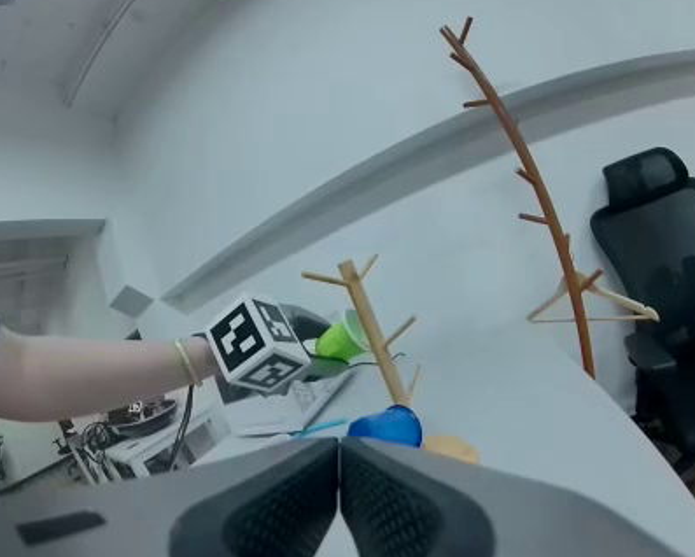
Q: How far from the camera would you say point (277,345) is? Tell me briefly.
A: Roughly 23.2 centimetres from the viewpoint.
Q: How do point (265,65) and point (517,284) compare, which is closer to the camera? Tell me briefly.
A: Point (517,284), I think.
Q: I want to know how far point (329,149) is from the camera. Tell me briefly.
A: 100.4 centimetres.
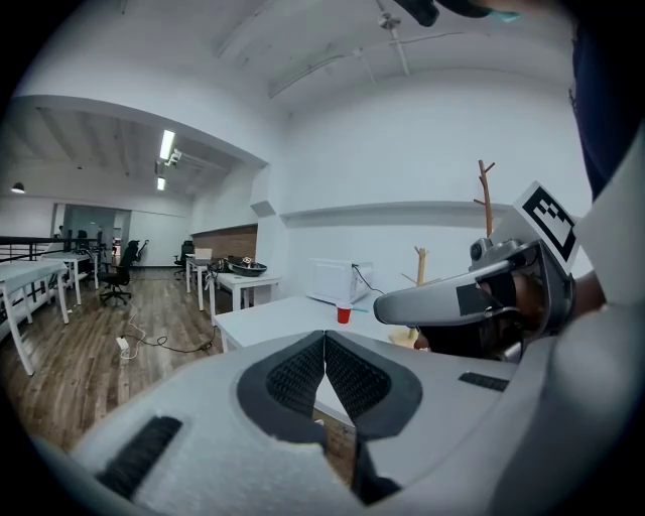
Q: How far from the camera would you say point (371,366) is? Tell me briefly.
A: Roughly 6.4 centimetres from the viewpoint.
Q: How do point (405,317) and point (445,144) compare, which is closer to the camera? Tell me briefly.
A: Point (405,317), I think.
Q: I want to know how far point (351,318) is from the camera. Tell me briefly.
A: 67.3 centimetres.
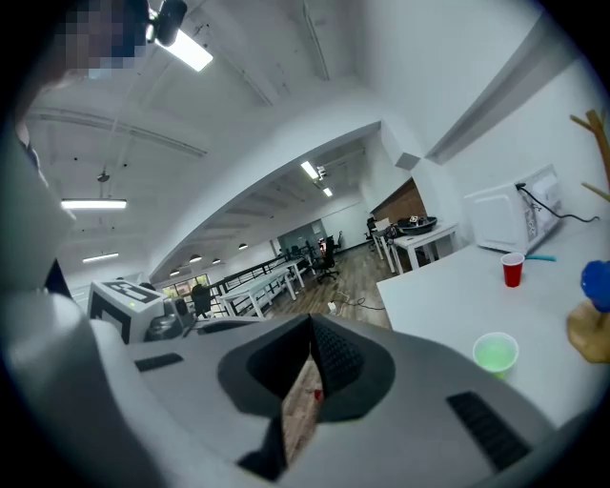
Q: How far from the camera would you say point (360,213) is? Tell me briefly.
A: Roughly 464.9 centimetres from the viewpoint.
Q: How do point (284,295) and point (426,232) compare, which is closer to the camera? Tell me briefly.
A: Point (426,232), I think.
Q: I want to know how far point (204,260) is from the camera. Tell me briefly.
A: 393.1 centimetres.
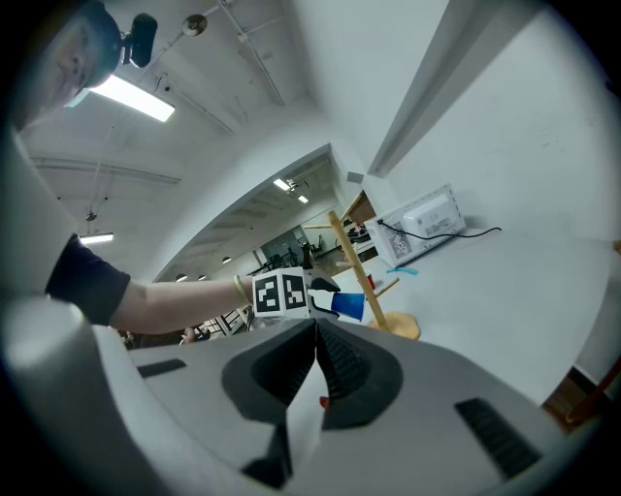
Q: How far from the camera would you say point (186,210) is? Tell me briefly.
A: Roughly 221.0 centimetres from the viewpoint.
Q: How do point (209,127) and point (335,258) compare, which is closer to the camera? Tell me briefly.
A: Point (209,127), I think.
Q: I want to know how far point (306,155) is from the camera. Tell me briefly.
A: 182.2 centimetres.
